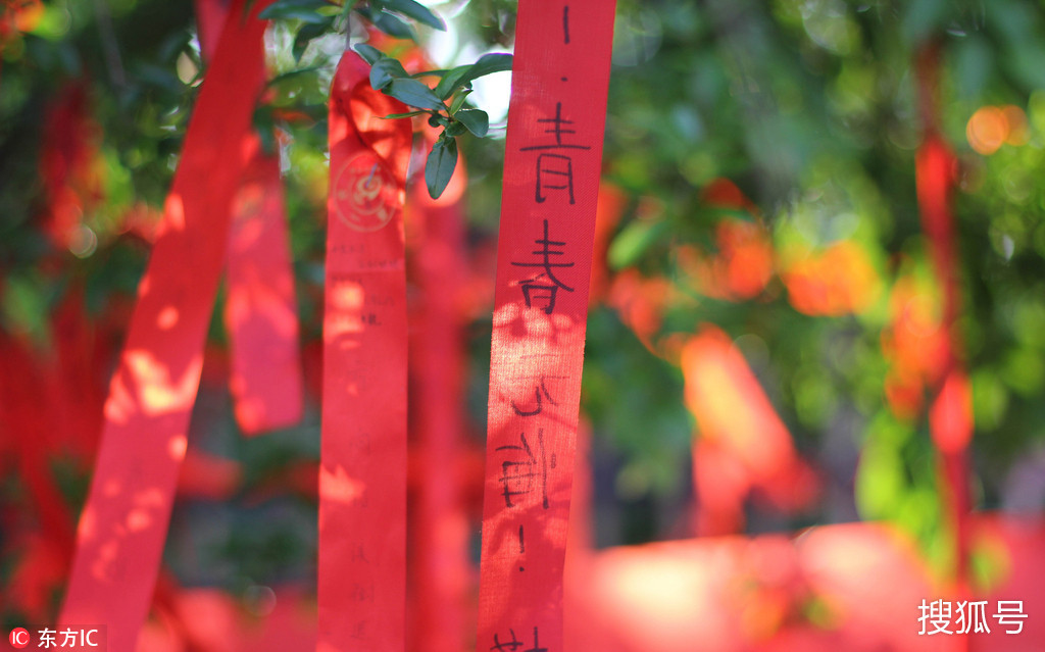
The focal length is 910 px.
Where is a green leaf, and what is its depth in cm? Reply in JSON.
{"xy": [473, 72], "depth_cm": 34.2}
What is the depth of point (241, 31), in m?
0.382
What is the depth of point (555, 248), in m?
0.306
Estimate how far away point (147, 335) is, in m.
0.378
